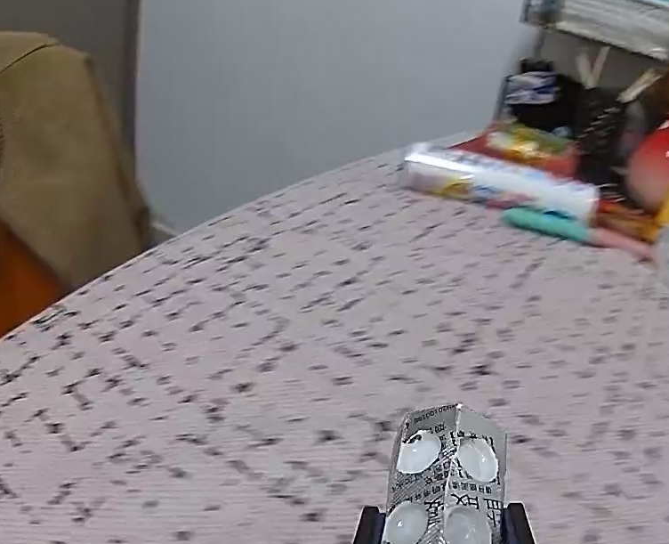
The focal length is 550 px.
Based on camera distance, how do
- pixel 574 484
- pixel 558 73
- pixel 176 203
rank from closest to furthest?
pixel 574 484 < pixel 558 73 < pixel 176 203

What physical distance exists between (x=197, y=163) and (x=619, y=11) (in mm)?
1238

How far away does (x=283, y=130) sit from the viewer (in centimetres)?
136.9

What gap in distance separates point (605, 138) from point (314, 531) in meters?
0.737

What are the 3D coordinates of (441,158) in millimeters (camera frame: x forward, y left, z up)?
(544, -105, 117)

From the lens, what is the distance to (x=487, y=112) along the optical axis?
1.036 metres

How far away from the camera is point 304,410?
28.9 centimetres

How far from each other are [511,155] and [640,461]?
38.1cm

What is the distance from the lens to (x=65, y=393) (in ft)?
0.940

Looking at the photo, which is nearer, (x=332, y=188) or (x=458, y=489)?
(x=458, y=489)

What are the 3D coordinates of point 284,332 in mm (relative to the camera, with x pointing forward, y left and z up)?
(346, 32, -38)

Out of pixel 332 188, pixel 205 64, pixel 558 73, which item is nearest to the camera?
pixel 332 188

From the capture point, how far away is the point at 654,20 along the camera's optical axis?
2.200ft

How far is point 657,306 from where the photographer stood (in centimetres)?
43.1

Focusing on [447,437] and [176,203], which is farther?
[176,203]

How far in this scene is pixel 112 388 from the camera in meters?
0.292

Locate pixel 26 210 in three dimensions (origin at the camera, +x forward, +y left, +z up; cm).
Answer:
(49.2, 31.4, 7.6)

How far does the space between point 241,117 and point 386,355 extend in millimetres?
1238

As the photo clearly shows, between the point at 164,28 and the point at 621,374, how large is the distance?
160.7cm

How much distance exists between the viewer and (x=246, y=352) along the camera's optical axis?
0.327m

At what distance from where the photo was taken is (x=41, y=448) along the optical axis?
0.250 m

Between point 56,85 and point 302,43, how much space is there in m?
0.821
